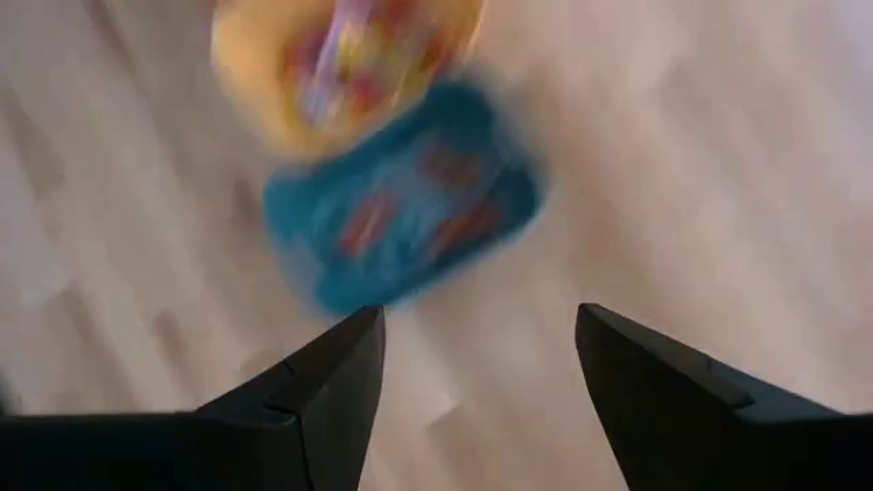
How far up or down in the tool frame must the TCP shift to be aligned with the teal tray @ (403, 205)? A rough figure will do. 3 cm down
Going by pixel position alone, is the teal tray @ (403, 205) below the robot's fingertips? no
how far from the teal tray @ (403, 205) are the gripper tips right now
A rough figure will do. about 21 cm
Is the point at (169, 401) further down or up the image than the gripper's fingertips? down
